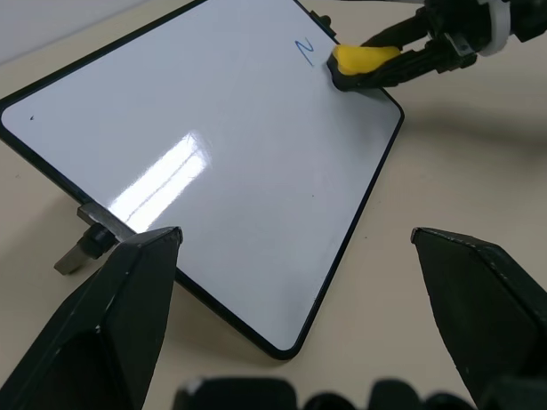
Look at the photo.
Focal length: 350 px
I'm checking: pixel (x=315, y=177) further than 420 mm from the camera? no
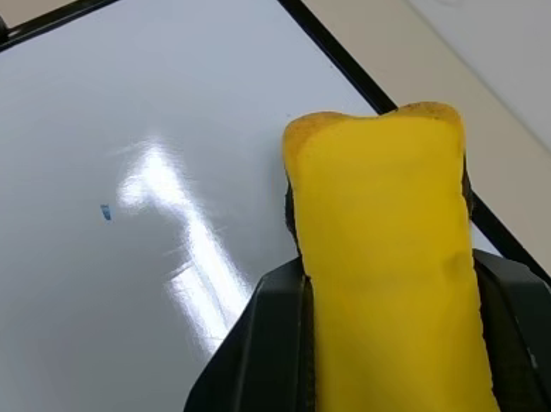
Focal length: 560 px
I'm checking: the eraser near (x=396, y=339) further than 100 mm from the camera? no
